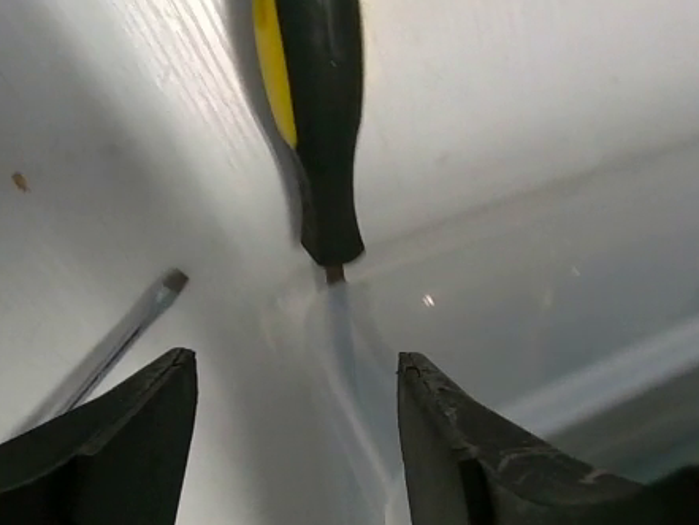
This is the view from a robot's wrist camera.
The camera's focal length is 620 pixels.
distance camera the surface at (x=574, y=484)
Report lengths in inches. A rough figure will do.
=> 3 inches.
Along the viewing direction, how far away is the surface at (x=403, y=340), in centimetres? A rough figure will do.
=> 29 centimetres.
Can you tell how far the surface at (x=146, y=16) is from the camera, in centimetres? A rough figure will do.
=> 18 centimetres.
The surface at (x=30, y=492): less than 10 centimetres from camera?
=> Yes.
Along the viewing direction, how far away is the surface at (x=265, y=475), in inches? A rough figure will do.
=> 12 inches.
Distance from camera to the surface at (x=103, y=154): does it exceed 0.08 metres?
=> Yes.
